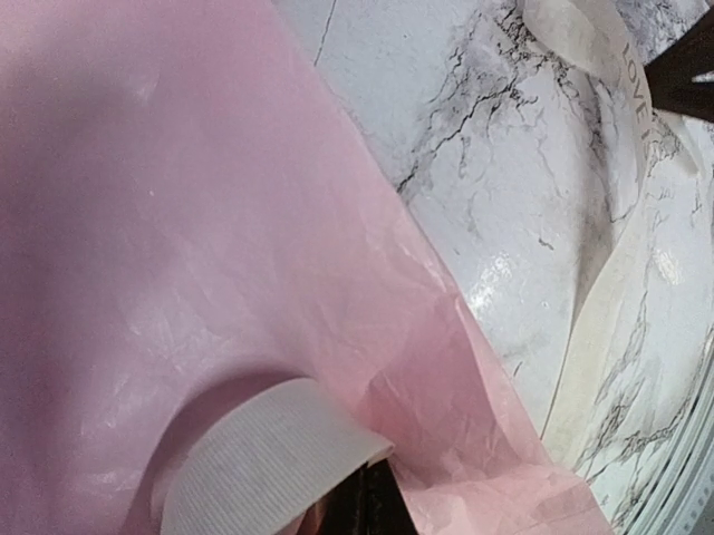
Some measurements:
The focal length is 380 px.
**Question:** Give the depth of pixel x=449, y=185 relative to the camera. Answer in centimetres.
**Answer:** about 11.6 centimetres

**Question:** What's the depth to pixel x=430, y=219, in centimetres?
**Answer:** about 11.4 centimetres

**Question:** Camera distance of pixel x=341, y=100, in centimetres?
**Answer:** about 10.9 centimetres

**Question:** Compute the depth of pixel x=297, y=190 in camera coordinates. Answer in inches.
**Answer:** about 4.0 inches

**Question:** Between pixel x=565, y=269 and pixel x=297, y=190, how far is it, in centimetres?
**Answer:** about 9.9 centimetres

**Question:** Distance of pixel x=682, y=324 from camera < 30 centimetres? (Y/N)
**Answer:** Y

